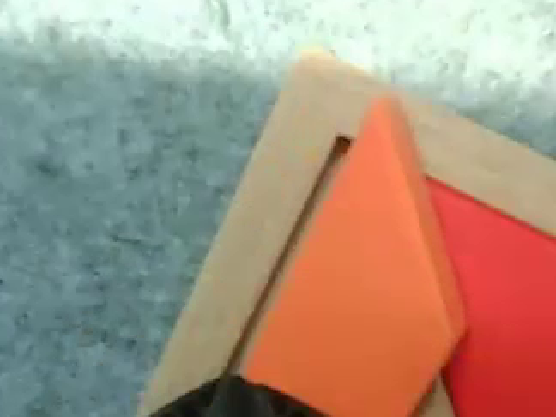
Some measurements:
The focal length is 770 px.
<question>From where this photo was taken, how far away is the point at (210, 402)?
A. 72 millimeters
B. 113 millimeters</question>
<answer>B.</answer>
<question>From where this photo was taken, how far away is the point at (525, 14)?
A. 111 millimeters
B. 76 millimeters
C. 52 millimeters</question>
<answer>A.</answer>
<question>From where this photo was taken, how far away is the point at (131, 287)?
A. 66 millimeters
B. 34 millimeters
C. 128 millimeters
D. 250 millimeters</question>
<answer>C.</answer>
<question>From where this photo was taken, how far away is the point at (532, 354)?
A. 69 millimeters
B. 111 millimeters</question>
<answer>B.</answer>
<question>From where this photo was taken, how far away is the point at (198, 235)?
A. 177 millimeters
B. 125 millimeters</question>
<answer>B.</answer>
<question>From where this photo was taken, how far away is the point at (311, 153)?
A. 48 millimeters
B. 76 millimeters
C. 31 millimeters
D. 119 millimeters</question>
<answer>D.</answer>
